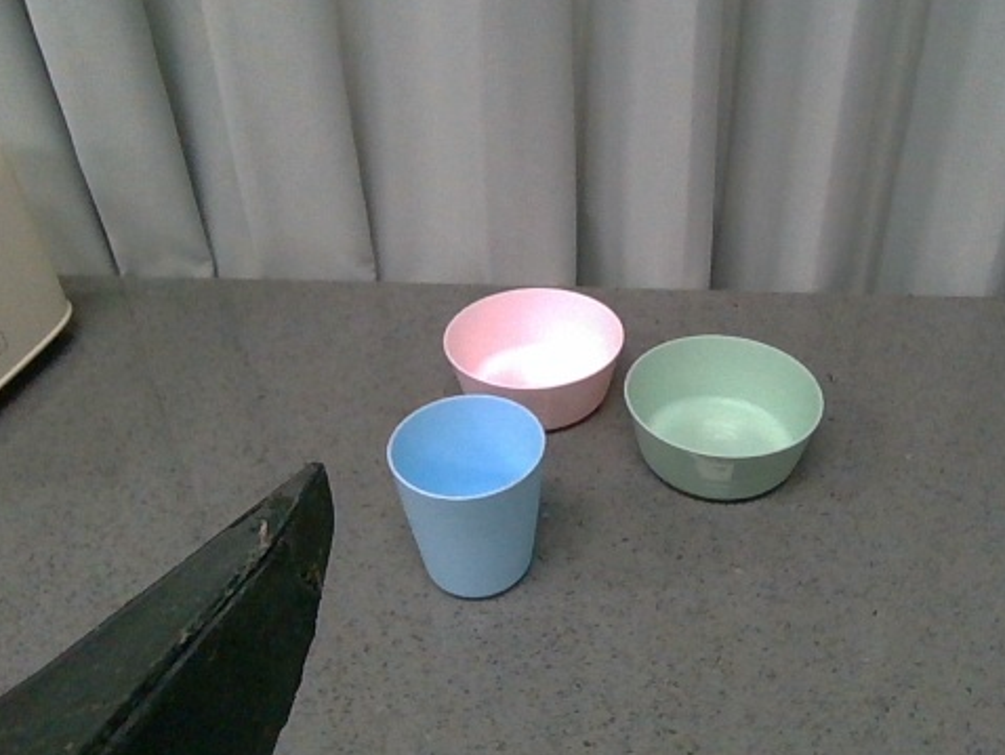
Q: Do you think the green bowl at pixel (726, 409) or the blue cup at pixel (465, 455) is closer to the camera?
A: The blue cup sits closer.
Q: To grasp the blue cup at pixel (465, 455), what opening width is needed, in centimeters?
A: About 6.5 centimeters.
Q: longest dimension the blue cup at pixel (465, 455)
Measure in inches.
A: Somewhere around 4.0 inches.
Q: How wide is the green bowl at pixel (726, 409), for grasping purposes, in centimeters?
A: Just about 11.3 centimeters.
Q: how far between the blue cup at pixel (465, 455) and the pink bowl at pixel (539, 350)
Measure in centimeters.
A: Best guess: 16.7 centimeters.
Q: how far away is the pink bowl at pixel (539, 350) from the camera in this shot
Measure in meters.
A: 0.610 meters or so.
